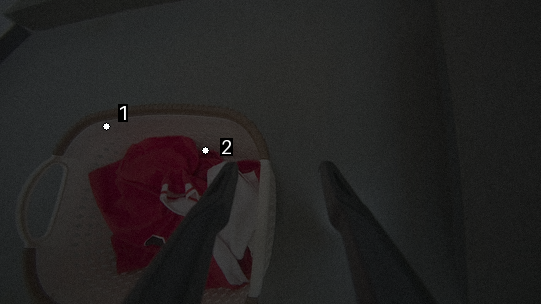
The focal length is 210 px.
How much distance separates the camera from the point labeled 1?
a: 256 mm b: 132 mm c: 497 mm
a: 256 mm
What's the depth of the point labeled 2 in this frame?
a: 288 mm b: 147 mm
a: 288 mm
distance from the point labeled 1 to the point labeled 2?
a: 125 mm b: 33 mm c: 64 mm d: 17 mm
a: 125 mm
